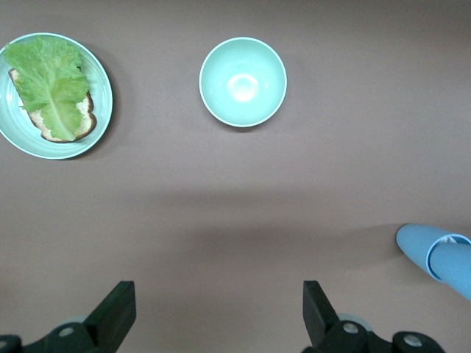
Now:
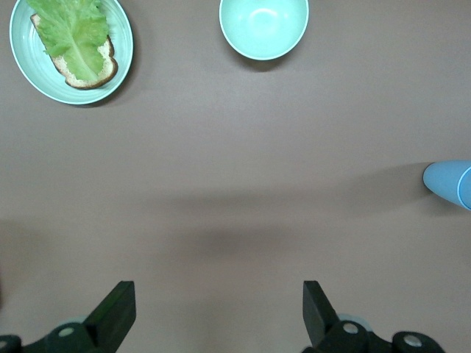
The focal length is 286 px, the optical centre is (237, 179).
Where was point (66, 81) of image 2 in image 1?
[42, 134]
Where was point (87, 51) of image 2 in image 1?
[64, 108]
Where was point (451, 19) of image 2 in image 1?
[420, 92]
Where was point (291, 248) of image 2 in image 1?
[266, 305]
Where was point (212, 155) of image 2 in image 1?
[189, 212]
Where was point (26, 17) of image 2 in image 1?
[4, 71]
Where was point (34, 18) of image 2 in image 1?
[13, 72]
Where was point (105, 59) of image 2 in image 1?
[84, 115]
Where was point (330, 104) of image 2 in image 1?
[308, 166]
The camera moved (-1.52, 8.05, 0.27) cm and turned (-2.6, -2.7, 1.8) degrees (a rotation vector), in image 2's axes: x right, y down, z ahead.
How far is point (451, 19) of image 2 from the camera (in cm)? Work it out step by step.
In image 1: (420, 92)
Lens distortion: small
Corrected for the turn = (420, 92) rotated by (2.6, 2.7, -1.8) degrees = (440, 68)
Disparity in y = 68 - 19 = 49 px
Pixels from centre = 68 - 179 = -111 px
Depth = (focal length * move down - pixels from centre * move ahead) / disparity = (286 * 8.05 - (-111) * 0.27) / 49 = (2302.3 - (-29.97)) / 49 = 2332.27 / 49 = 47.6 cm
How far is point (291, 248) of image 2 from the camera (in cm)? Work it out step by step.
In image 1: (266, 305)
Lens distortion: small
Corrected for the turn = (266, 305) rotated by (2.6, 2.7, -1.8) degrees = (283, 289)
Disparity in y = 289 - 248 = 41 px
Pixels from centre = 289 - 179 = 110 px
Depth = (focal length * move down - pixels from centre * move ahead) / disparity = (286 * 8.05 - 110 * 0.27) / 41 = (2302.3 - 29.7) / 41 = 2272.6 / 41 = 55.4 cm
